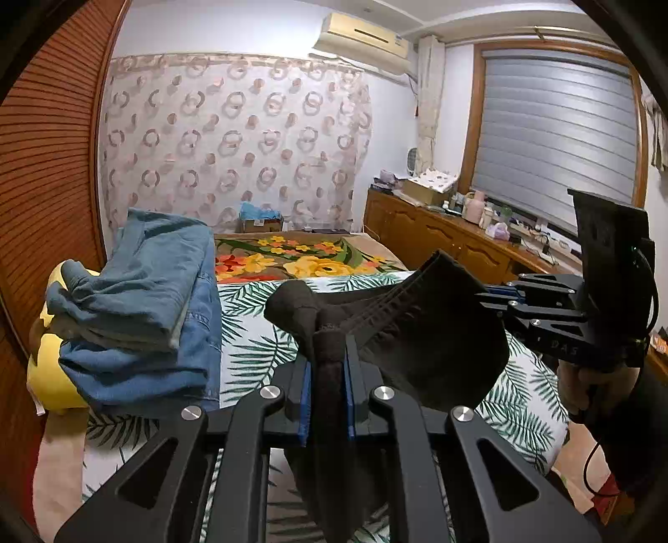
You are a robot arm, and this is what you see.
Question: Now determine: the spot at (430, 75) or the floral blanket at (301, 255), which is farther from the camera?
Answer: That would be the spot at (430, 75).

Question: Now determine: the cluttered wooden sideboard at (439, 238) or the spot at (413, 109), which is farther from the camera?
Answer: That would be the spot at (413, 109).

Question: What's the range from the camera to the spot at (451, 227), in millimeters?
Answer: That's 1464 millimeters.

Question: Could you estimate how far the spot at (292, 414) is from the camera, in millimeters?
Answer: Estimated at 72 millimeters.

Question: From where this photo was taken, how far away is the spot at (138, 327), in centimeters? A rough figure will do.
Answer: Approximately 16 centimeters.

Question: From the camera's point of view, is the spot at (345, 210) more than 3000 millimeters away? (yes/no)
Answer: No.

